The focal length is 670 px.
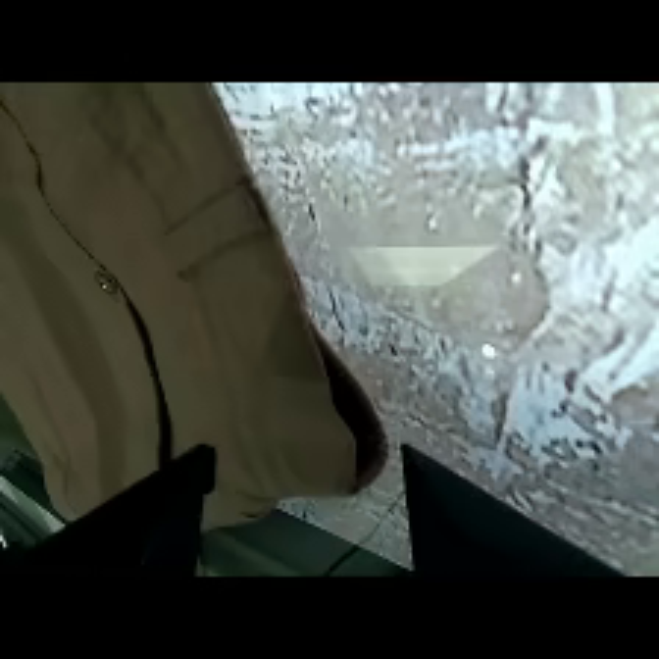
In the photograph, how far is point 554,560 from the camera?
0.107 metres

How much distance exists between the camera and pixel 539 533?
116 millimetres

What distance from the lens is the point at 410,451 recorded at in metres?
0.163

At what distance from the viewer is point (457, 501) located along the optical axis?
0.130 meters

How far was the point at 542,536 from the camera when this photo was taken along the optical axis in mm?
115

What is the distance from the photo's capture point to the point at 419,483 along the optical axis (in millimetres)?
147

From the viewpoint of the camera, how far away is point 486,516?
0.123m
